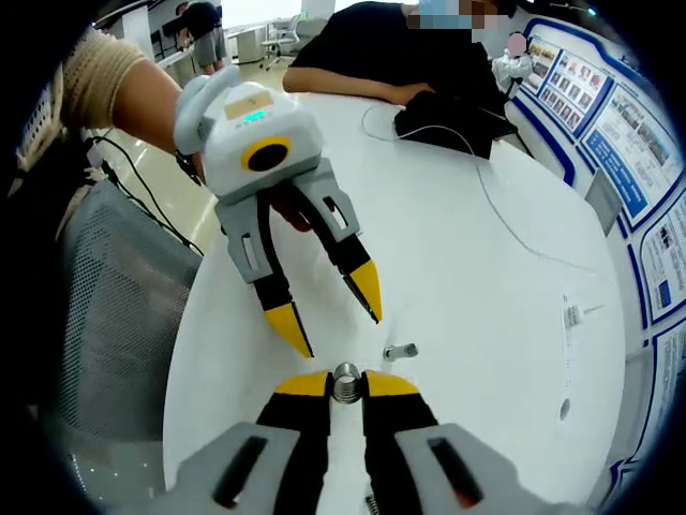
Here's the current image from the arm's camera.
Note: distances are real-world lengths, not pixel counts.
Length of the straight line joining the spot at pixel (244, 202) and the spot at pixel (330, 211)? 63 millimeters.
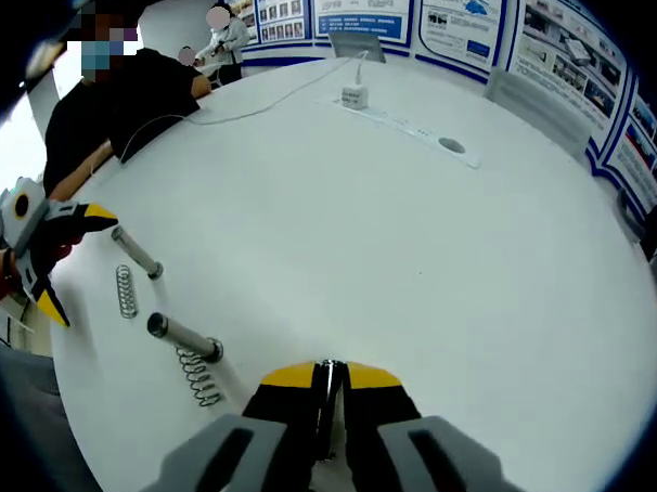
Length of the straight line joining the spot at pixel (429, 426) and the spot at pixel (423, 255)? 128 millimeters.
